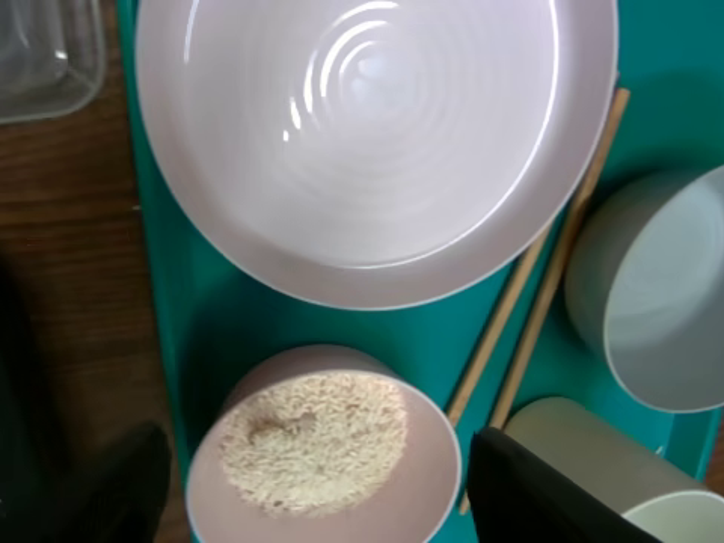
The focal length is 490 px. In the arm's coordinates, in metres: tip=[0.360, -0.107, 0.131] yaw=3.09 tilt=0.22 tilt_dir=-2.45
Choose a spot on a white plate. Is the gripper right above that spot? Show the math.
White plate: pixel (374, 128)
Going straight down, the gripper lands at: (274, 267)
Error right in the image ≈ 0.044 m
Error up in the image ≈ 0.056 m
Image right, in the arm's axes = (cos(yaw), sin(yaw)) = (cos(3.09), sin(3.09)) = (-0.999, 0.052)
Image up, in the arm's axes = (-sin(yaw), cos(yaw)) = (-0.052, -0.999)
Move = error right × image right + error up × image up = 0.044 × (-0.999, 0.052) + 0.056 × (-0.052, -0.999) = (-0.047, -0.054) m
Goal = tip + move = (0.360, -0.107) + (-0.047, -0.054) = (0.313, -0.161) m
Length of the move = √((-0.047)² + (-0.054)²) = 0.072 m
Lined up (within 0.02 m)? 0.072 ≥ 0.02, so no
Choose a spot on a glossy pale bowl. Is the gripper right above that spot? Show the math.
Glossy pale bowl: pixel (401, 515)
Going straight down, the gripper lands at: (274, 267)
Error right in the image ≈ 0.060 m
Error up in the image ≈ -0.127 m
Image right, in the arm's axes = (cos(yaw), sin(yaw)) = (cos(3.09), sin(3.09)) = (-0.999, 0.052)
Image up, in the arm's axes = (-sin(yaw), cos(yaw)) = (-0.052, -0.999)
Move = error right × image right + error up × image up = 0.060 × (-0.999, 0.052) + (-0.127) × (-0.052, -0.999) = (-0.053, 0.130) m
Goal = tip + move = (0.360, -0.107) + (-0.053, 0.130) = (0.307, 0.023) m
Length of the move = √((-0.053)² + 0.130²) = 0.140 m
Lined up (within 0.02 m)? 0.140 ≥ 0.02, so no
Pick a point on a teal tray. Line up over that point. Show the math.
Teal tray: pixel (709, 67)
Going straight down, the gripper lands at: (274, 267)
Error right in the image ≈ 0.204 m
Error up in the image ≈ 0.086 m
Image right, in the arm's axes = (cos(yaw), sin(yaw)) = (cos(3.09), sin(3.09)) = (-0.999, 0.052)
Image up, in the arm's axes = (-sin(yaw), cos(yaw)) = (-0.052, -0.999)
Move = error right × image right + error up × image up = 0.204 × (-0.999, 0.052) + 0.086 × (-0.052, -0.999) = (-0.208, -0.075) m
Goal = tip + move = (0.360, -0.107) + (-0.208, -0.075) = (0.152, -0.182) m
Length of the move = √((-0.208)² + (-0.075)²) = 0.221 m
Lined up before moving (within 0.02 m)? 0.221 ≥ 0.02, so no
